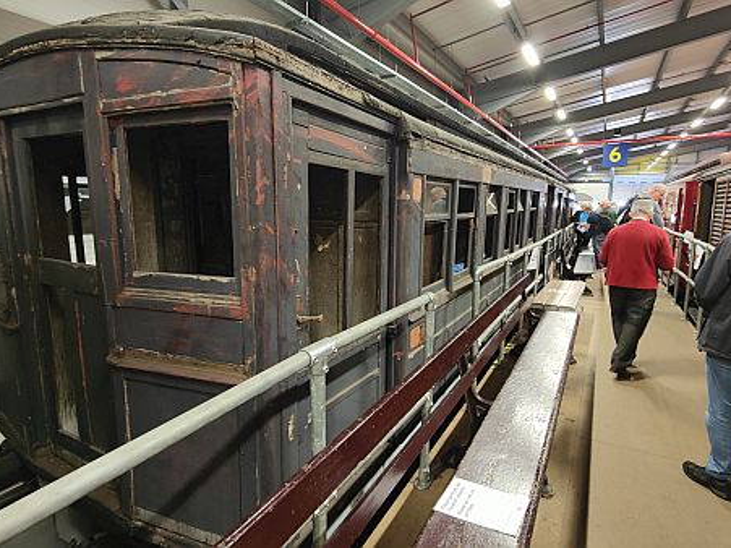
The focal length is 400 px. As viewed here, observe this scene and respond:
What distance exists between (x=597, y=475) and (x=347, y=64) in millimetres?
3055

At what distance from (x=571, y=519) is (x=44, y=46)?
3896 millimetres

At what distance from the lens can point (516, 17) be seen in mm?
5674

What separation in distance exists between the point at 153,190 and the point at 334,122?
980mm

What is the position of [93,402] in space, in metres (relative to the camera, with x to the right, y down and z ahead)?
(-1.47, 0.70, 2.22)

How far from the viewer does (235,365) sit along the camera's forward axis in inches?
69.4

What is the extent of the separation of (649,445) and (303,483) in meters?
2.97

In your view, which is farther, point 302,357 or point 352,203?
point 352,203

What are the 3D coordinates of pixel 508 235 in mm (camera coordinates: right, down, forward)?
(2065, -550, 5793)

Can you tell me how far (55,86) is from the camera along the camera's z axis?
1857 mm

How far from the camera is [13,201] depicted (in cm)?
220

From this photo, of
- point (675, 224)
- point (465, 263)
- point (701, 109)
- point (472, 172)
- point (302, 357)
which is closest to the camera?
point (302, 357)

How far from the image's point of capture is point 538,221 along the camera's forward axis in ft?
26.1

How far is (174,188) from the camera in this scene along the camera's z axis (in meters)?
2.29

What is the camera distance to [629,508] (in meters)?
2.45

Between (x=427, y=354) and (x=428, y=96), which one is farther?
(x=428, y=96)

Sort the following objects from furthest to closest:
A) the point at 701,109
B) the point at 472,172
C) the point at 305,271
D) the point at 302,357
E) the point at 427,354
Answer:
the point at 701,109 > the point at 472,172 > the point at 427,354 > the point at 305,271 > the point at 302,357

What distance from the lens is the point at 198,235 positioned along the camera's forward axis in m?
2.59

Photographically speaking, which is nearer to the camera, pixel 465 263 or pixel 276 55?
pixel 276 55

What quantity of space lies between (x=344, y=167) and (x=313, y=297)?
839 mm

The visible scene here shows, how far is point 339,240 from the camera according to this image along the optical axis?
239 centimetres

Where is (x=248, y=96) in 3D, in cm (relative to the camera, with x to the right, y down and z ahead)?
(-45, -68, 157)

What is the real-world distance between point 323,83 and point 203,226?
1.30 meters
